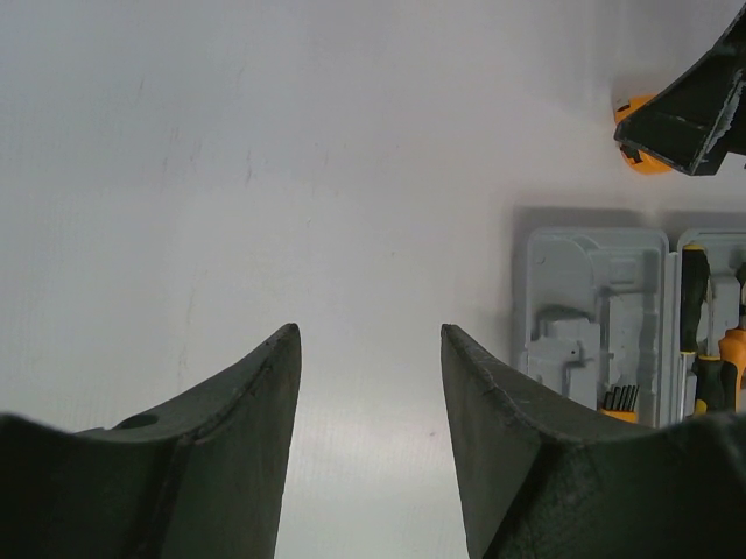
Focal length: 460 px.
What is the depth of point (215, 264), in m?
0.28
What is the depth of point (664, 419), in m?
0.35
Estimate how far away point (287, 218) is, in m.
0.29
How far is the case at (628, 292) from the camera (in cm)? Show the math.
Real size ~ 12.1 cm
Endpoints: (627, 385), (629, 228)
Size in the image = sqrt((629 - 627)**2 + (385 - 228)**2) = 157 px
Distance from the camera = focal length * real size / size in the image = 460 * 12.1 / 157 = 35.5 cm
